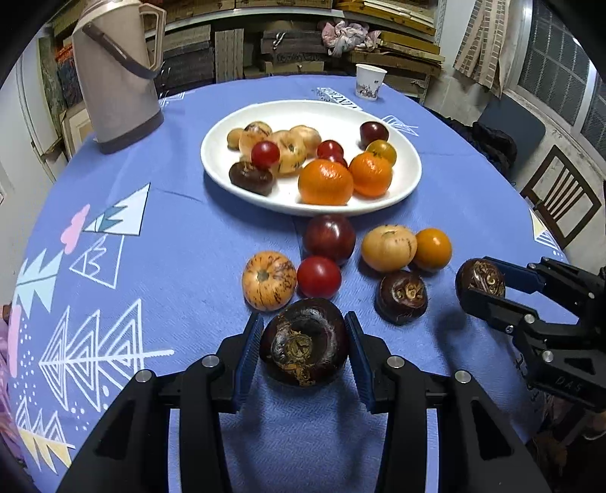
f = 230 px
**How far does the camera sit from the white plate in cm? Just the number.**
22.1

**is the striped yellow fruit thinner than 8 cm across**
yep

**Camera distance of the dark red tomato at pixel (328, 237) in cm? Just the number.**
16.5

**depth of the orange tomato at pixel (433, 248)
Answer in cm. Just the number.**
16.7

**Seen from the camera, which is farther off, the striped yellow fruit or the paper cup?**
paper cup

